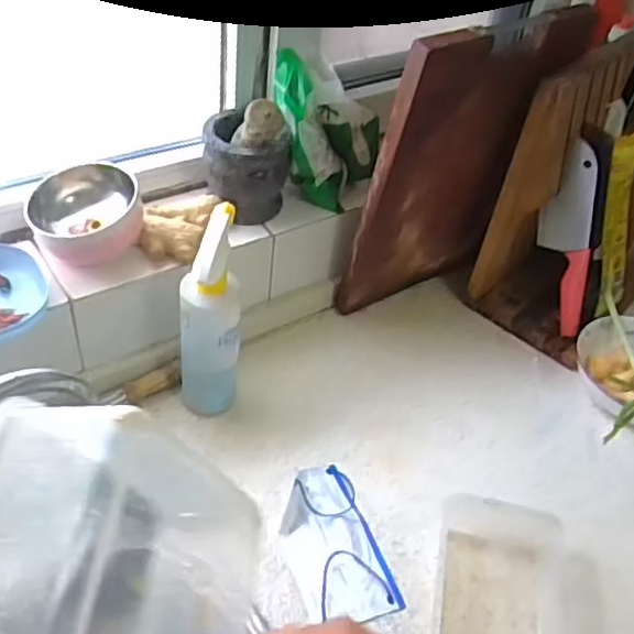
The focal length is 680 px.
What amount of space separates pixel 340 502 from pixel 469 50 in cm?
49.1

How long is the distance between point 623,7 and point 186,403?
90.9 cm

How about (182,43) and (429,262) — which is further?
(182,43)

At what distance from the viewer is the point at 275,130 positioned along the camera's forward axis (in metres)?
0.772

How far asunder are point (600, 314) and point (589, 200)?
186mm

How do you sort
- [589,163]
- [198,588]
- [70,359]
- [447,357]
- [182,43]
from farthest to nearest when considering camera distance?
[182,43] > [447,357] > [589,163] > [70,359] > [198,588]

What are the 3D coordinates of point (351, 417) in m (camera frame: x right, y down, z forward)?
(0.043, 0.124, 0.839)

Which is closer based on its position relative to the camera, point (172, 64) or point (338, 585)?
point (338, 585)

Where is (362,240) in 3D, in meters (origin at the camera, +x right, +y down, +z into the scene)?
(0.059, -0.099, 0.886)

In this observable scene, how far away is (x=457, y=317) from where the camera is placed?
3.327 ft

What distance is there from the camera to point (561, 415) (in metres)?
0.917

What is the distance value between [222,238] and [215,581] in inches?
18.14

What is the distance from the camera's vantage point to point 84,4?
107.3 cm

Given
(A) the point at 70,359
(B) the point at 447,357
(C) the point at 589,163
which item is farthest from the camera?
(B) the point at 447,357

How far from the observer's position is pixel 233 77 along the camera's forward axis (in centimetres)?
83.2

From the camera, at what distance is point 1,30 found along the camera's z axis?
1039 mm

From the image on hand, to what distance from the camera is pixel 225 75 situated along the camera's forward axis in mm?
835

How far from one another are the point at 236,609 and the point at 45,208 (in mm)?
611

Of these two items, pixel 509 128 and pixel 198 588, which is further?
pixel 509 128

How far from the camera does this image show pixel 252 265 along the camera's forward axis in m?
0.848

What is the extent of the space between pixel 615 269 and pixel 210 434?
24.62 inches

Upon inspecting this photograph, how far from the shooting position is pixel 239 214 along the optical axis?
0.821 meters

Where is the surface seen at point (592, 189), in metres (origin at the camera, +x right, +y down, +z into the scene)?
(0.346, -0.160, 0.858)
